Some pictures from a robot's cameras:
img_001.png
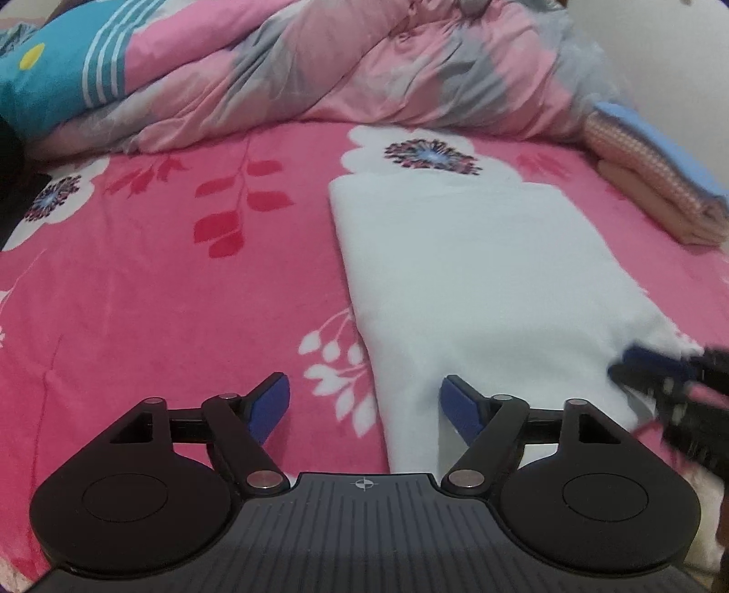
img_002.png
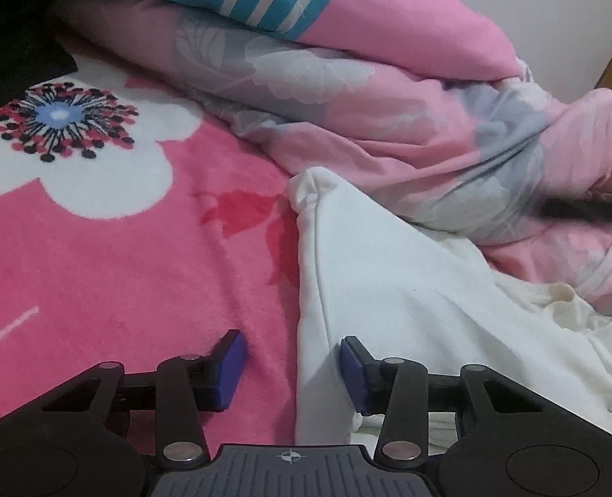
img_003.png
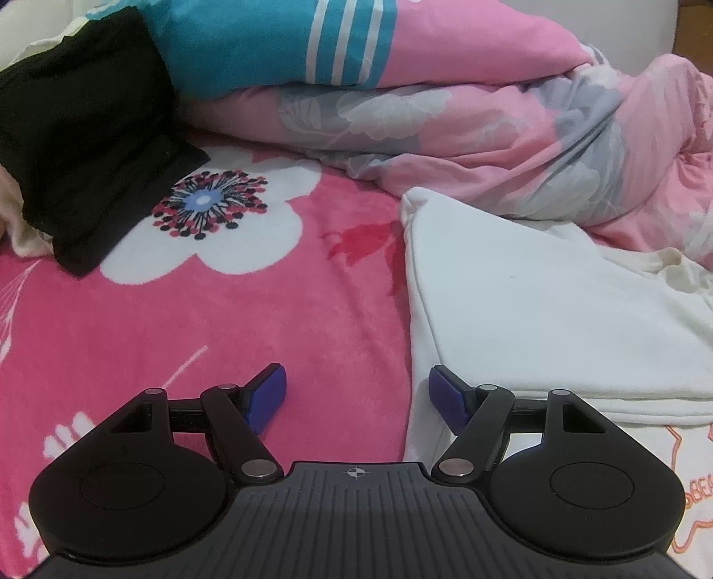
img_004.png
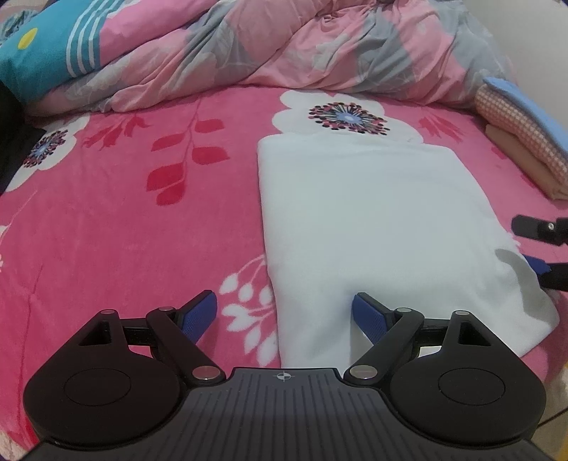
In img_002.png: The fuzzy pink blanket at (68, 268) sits 14 cm from the camera.
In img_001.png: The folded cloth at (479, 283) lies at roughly 21 cm from the camera.
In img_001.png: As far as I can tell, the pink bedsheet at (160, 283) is 23 cm from the camera.
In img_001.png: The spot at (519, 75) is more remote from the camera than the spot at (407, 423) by 29 cm.
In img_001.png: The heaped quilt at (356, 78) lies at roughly 47 cm from the camera.
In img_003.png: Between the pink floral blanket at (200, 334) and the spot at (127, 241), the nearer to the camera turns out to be the pink floral blanket at (200, 334).
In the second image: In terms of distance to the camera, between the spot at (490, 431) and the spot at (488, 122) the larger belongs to the spot at (488, 122).
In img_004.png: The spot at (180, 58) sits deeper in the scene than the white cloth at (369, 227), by 18 cm.
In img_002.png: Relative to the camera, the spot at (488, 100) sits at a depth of 36 cm.
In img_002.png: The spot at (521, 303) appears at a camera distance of 34 cm.
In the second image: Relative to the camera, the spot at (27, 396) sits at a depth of 9 cm.
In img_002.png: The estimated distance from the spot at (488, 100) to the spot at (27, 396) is 46 cm.
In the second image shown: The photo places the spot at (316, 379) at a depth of 14 cm.
